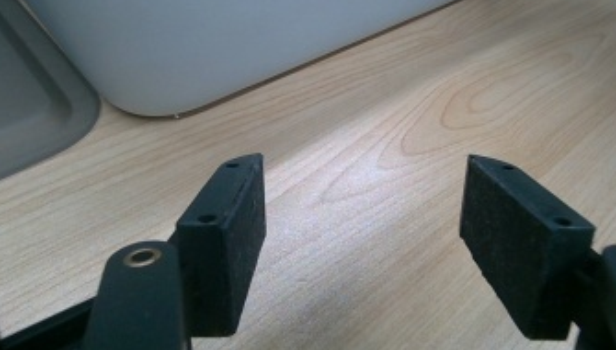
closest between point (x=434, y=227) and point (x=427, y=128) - Point (x=434, y=227).
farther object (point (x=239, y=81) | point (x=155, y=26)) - Point (x=239, y=81).
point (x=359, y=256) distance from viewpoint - 14.0 cm.
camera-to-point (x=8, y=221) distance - 13.7 cm.
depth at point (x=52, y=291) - 12.4 cm.
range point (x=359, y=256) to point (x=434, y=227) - 3.3 cm.
